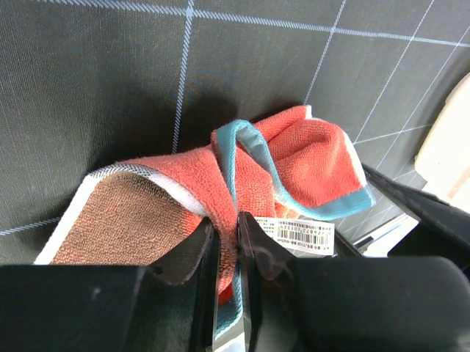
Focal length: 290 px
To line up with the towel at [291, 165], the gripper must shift right.
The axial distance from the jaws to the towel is 0.04 metres.
